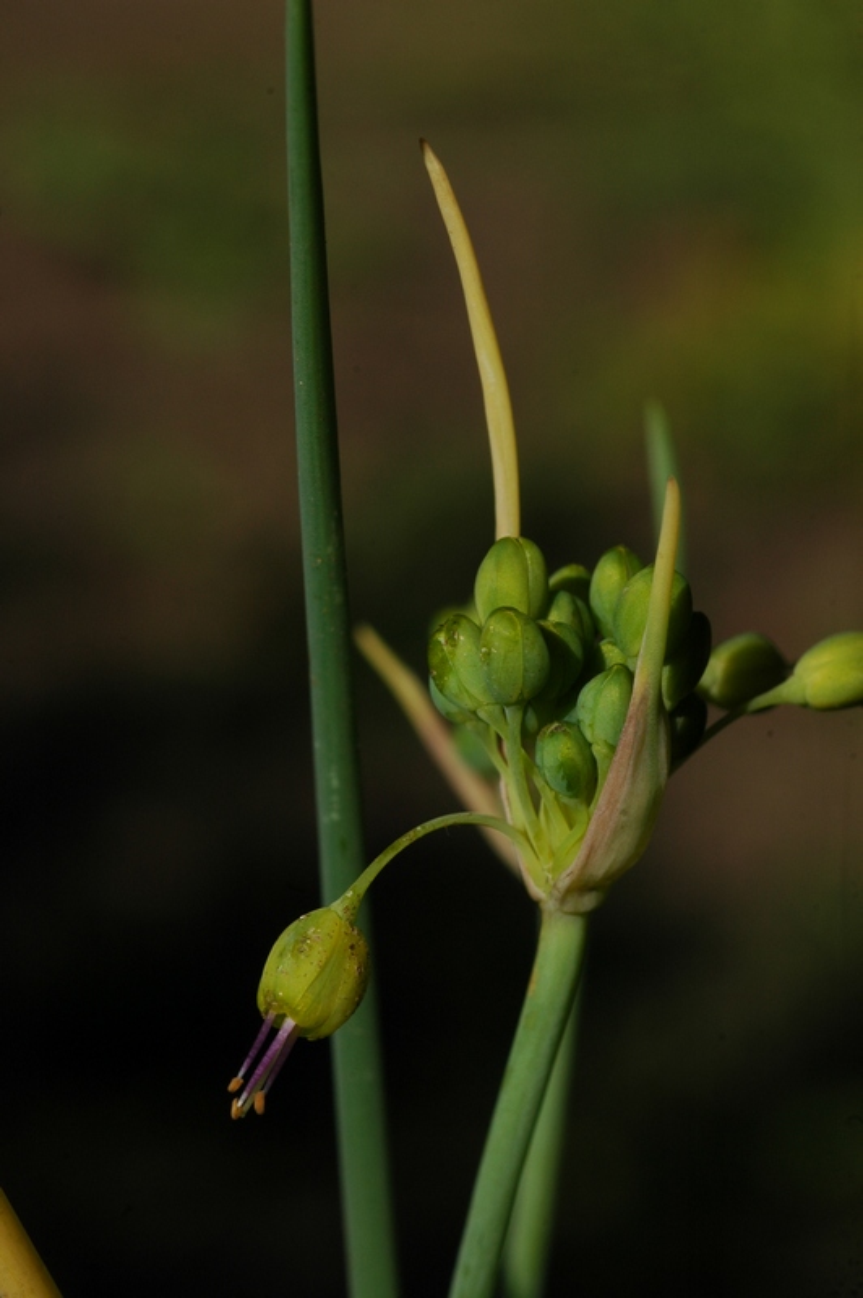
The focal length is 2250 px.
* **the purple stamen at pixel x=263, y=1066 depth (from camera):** 0.087 meters
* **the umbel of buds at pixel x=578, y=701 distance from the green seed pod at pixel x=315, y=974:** 0.016 meters
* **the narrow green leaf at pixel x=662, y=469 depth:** 0.114 meters
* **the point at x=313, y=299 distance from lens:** 0.083 meters
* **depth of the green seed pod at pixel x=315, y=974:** 0.087 meters
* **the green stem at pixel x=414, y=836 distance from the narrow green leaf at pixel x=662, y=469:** 0.035 meters
